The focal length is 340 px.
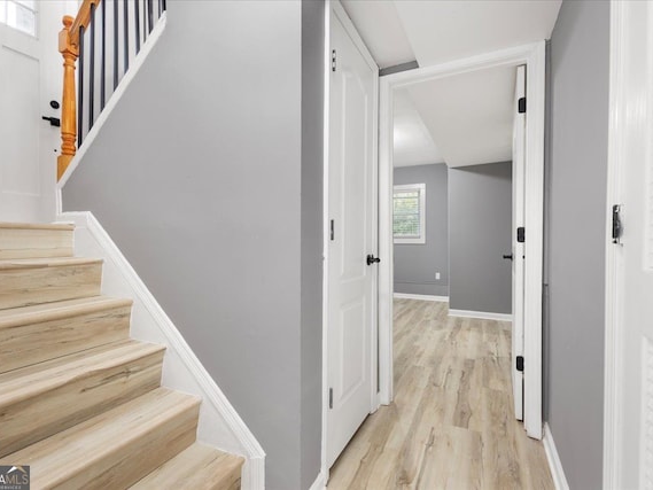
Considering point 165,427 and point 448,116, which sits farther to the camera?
point 448,116

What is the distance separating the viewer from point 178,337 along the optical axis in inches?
57.8

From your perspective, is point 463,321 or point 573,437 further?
point 463,321

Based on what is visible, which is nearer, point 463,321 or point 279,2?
point 279,2

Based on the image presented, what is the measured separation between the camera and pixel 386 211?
2.18m

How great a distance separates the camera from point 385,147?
2162mm

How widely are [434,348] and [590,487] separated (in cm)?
237

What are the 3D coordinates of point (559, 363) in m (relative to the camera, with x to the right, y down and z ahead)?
(1.06, 0.54, 1.53)

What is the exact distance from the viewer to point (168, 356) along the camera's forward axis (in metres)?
1.47

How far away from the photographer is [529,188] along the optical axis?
1.83m

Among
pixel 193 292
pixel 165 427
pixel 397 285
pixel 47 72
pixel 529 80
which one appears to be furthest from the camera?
pixel 397 285

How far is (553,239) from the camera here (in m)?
1.68

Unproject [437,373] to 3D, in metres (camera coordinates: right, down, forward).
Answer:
(0.90, 1.04, 2.71)

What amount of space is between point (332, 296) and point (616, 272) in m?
0.99

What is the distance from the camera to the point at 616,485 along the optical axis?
0.87m

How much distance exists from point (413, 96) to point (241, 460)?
256 centimetres

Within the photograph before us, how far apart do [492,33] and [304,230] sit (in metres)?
1.48

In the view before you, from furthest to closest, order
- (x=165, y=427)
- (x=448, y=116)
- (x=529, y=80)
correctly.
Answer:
(x=448, y=116), (x=529, y=80), (x=165, y=427)

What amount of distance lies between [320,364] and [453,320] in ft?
12.3

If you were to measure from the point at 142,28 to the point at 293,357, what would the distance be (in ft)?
6.50

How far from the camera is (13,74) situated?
223 cm

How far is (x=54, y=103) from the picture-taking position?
2436mm

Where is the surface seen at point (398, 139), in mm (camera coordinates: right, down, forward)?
(994, -1452, 4627)
